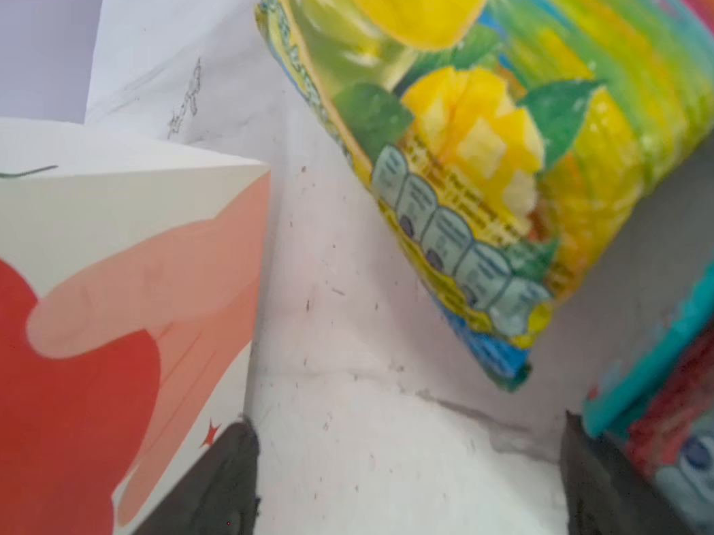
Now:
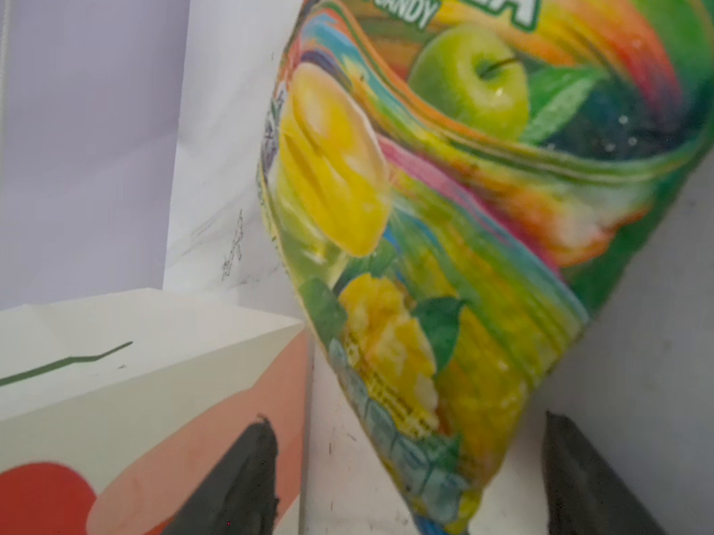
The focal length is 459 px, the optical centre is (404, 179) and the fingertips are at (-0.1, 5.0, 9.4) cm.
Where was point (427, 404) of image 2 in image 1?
[519, 208]
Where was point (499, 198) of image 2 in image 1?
out of view
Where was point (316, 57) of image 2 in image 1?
out of view
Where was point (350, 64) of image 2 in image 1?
out of view
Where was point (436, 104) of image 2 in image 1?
out of view
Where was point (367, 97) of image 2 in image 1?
out of view
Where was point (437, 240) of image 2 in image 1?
[565, 17]
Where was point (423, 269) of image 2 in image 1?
[541, 52]
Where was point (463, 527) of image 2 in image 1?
[531, 343]
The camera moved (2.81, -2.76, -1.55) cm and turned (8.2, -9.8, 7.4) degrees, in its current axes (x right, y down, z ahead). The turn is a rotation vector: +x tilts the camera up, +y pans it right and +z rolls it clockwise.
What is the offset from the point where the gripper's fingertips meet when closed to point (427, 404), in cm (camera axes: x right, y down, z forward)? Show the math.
In image 1: (519, 208)
Lens distortion: small
Corrected for the turn = (519, 208) rotated by (-8.2, 9.8, -7.4) degrees = (617, 257)
Parallax in x = 617 - 427 = 190 px
Pixels from centre = 617 - 404 = 213 px
Depth = (focal length · move right - pixels from centre · move ahead) / parallax = (459 · 2.81 - 213 · (-1.55)) / 190 = (1289.79 - (-330.15)) / 190 = 1619.94 / 190 = 8.5 cm
Right of the camera ≈ 0.4 cm
Down from the camera ≈ 3.9 cm
From the fingertips = (right, down, depth) - fingertips = (0.4, 3.9, 8.5) - (-0.1, 5.0, 9.4) = (0.5, -1.1, -0.9) cm
Between the fingers? maybe
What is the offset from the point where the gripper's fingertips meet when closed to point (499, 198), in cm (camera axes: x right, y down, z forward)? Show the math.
In image 1: out of view, so can't triangulate
Depth ≈ 7.6 cm
Right of the camera = (x - centre x) · depth / focal length = (499 - 404) · 7.6 / 459 = 1.6 cm
Down from the camera = (y - centre y) · depth / focal length = (198 - 179) · 7.6 / 459 = 0.3 cm
From the fingertips = (right, down, depth) - fingertips = (1.6, 0.3, 7.6) - (-0.1, 5.0, 9.4) = (1.7, -4.7, -1.8) cm
Between the fingers? no
